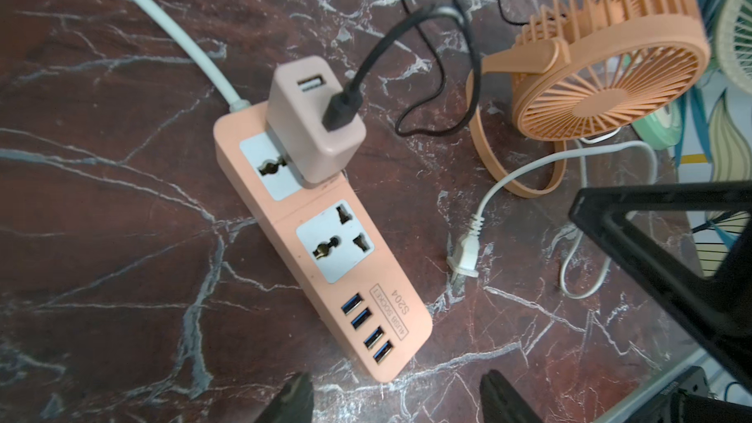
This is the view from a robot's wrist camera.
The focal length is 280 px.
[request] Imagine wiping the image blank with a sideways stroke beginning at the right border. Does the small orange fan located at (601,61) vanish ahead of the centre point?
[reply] Yes.
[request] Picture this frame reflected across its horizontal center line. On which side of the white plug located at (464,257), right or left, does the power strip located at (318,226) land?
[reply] Left.
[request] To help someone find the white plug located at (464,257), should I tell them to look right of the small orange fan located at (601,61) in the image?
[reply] No.
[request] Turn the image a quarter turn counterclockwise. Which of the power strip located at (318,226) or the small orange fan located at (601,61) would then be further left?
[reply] The small orange fan.
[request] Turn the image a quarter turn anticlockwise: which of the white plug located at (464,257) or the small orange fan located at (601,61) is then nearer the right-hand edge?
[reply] The white plug.
